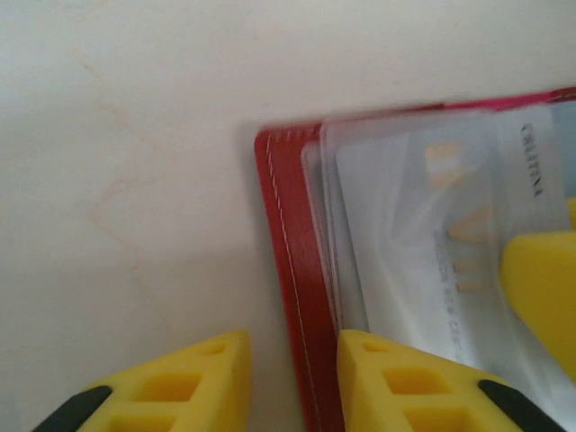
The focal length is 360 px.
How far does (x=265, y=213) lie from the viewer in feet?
0.326

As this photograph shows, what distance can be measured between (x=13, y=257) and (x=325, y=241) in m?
0.080

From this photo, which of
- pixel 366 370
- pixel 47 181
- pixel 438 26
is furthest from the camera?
pixel 438 26

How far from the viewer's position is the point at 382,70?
0.108 meters

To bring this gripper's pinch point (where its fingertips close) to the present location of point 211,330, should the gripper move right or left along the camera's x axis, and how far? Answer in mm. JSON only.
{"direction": "left", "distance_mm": 22}

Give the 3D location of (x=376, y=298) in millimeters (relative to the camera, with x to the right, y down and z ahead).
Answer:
(24, 22, 96)

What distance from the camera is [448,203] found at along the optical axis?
98mm

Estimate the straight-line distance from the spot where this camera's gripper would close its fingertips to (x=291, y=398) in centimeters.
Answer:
1.6

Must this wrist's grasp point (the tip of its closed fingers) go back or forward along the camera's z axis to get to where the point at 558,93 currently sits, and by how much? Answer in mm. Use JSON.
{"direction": "forward", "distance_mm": 23}

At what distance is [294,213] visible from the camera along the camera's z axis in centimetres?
9.8

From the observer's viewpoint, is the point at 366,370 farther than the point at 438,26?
No

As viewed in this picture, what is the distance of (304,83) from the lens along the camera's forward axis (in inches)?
4.08

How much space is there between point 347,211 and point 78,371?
8.1 centimetres

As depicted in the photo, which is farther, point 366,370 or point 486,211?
point 486,211

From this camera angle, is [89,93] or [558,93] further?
[558,93]

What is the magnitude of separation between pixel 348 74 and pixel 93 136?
0.074m

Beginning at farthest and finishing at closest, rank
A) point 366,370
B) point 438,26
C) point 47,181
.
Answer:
point 438,26 → point 47,181 → point 366,370

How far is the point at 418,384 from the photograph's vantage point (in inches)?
2.76

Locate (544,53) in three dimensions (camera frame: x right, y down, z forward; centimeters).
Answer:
(8.6, -5.5, 11.8)

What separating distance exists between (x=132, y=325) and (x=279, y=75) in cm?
8.0

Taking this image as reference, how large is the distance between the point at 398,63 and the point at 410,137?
0.089 feet

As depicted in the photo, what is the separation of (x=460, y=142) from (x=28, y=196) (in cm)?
11.7

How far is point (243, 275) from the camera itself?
9.7 cm

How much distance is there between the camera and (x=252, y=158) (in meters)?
0.100

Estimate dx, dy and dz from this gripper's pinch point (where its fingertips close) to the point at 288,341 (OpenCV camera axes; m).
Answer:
(-0.002, 0.000, 0.005)

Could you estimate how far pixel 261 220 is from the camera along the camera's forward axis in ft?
0.325

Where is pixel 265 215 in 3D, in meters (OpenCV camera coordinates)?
(-0.006, 0.000, 0.099)
